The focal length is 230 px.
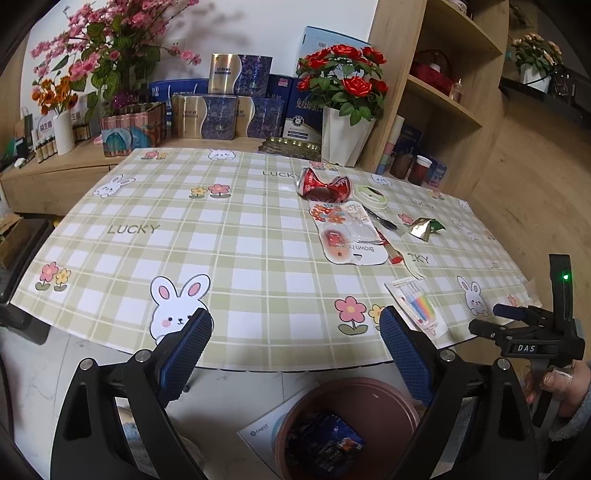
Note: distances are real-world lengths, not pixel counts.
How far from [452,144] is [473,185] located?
0.203 meters

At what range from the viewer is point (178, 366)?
72 millimetres

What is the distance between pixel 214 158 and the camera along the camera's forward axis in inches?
20.35

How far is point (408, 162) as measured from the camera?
75.6 cm

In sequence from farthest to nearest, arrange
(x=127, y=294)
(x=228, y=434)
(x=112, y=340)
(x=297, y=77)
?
(x=297, y=77) → (x=228, y=434) → (x=127, y=294) → (x=112, y=340)

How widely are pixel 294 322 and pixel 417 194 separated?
24.23 inches

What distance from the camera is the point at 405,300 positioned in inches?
11.27

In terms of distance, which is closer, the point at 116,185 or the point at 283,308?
the point at 283,308

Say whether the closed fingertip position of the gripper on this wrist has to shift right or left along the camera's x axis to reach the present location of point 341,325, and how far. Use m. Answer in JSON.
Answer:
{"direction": "right", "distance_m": 0.054}

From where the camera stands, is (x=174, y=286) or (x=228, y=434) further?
(x=228, y=434)

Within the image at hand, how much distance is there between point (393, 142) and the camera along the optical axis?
671mm

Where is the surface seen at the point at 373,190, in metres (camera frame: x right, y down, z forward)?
(0.190, -0.133, 0.512)

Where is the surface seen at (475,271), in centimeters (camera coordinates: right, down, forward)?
(41.0, 5.9, 39.0)

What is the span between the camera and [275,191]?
0.445m

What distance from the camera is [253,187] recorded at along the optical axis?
439 millimetres

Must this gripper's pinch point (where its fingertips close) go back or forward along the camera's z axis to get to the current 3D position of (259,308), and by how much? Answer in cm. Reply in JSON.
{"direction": "forward", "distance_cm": 11.2}

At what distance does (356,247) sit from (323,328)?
0.155m

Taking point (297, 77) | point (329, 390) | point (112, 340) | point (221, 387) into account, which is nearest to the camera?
point (112, 340)

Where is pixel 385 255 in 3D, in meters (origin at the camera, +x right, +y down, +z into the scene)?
(0.149, 0.017, 0.350)

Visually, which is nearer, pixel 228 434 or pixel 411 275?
pixel 411 275

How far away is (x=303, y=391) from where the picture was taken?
1.950ft

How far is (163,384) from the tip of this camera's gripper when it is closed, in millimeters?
86

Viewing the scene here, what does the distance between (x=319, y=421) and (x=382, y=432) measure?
0.145 m

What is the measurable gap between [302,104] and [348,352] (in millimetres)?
858

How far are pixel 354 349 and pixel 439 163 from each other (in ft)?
3.018

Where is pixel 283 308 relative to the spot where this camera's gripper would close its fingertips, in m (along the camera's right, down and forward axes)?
(-0.012, 0.036, 0.119)

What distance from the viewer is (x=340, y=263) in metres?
0.322
